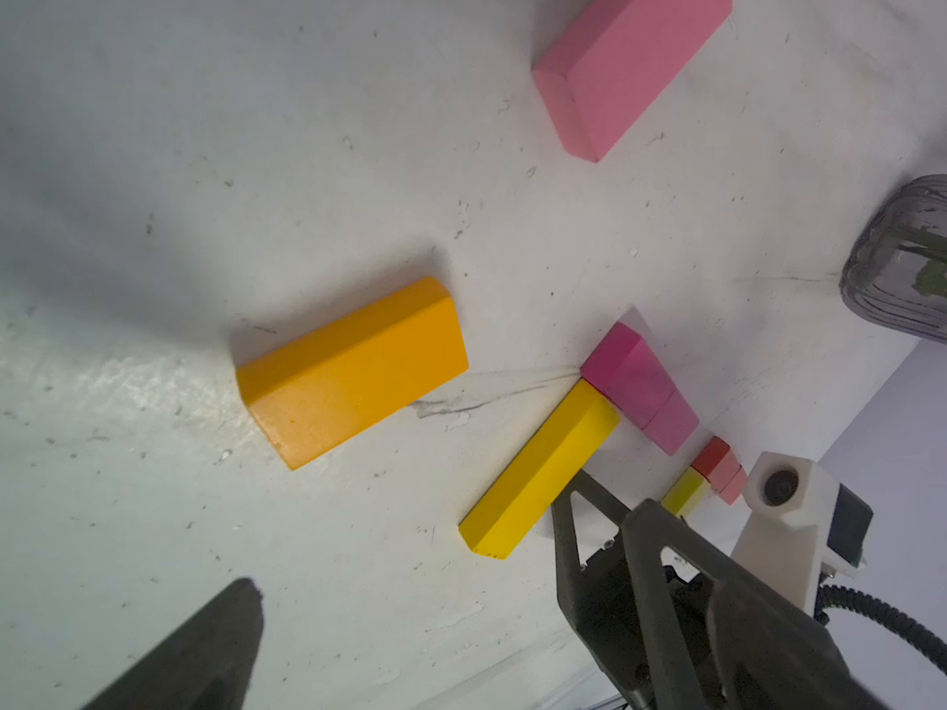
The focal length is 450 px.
To center the orange block @ 352,369 on the gripper's axis, what sideways and vertical motion is required? (in millimetres) Digits only. Positive means right and up.
(-37, +29)
Sideways adjustment for the pink block @ 629,44? (in millimetres) Digits only. Count right as positive.
+37
Along the approach axis only, how far from the fingertips to the orange block @ 352,369? (in millimetres) Digits only.
44
How far must the end effector move forward until its tips are level with the pink block @ 629,44? (in millimetres) Digits only.
79
